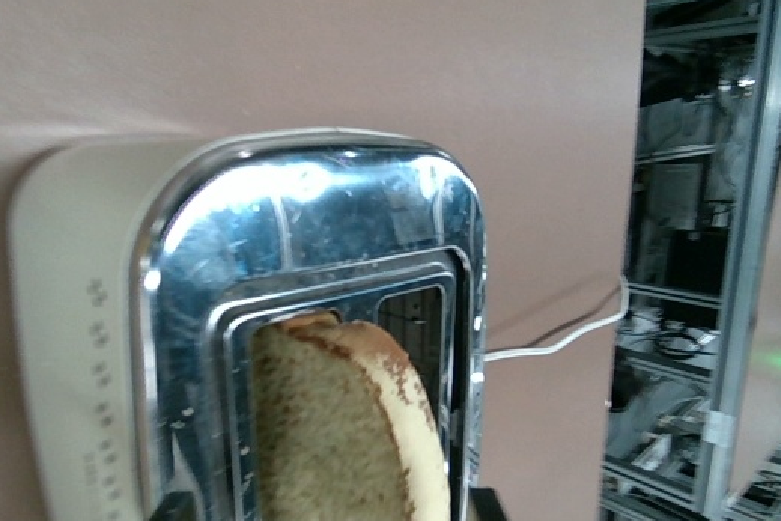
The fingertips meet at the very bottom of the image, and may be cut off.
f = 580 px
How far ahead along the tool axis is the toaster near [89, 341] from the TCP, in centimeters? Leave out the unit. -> 3
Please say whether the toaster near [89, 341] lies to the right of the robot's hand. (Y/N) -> N
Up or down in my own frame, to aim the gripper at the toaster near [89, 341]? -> up
